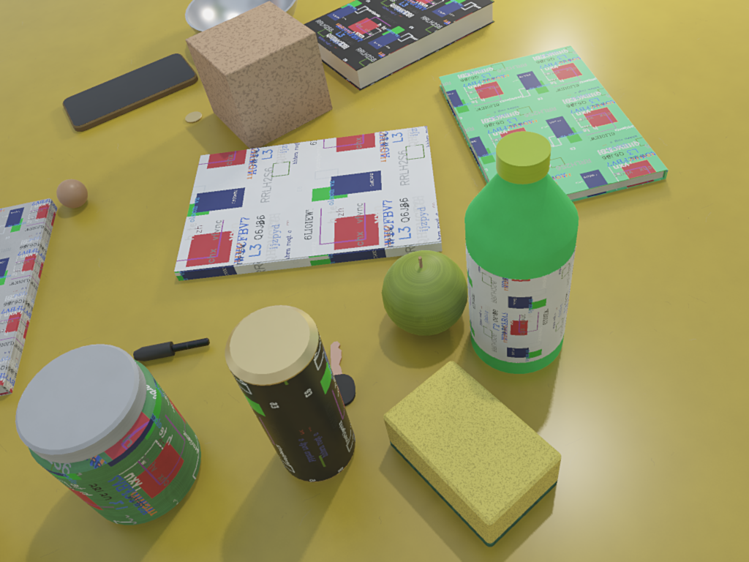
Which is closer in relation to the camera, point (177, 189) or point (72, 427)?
point (72, 427)

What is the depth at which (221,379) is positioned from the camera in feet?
1.69

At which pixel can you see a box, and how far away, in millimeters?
(262, 73), 648 millimeters

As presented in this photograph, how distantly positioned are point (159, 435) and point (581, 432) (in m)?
0.27

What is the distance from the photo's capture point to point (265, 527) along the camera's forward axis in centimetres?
43.4

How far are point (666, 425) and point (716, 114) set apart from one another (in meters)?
0.34

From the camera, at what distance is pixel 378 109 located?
71.3 centimetres

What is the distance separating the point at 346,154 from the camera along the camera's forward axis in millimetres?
652

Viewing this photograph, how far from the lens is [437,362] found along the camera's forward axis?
0.50 meters

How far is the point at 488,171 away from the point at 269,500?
0.34m

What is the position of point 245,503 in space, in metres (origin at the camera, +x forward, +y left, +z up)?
(0.447, 0.087, -0.150)

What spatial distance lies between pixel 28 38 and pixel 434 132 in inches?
25.24

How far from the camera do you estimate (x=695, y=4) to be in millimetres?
756

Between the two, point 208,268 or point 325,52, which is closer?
point 208,268

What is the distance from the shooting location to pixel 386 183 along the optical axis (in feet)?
2.02

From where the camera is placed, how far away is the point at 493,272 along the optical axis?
405 mm

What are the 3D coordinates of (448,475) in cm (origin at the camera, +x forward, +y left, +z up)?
(39.7, -4.4, -11.6)

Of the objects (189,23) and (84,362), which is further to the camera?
(189,23)

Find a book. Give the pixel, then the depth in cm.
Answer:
[557, 113], 64.7 cm
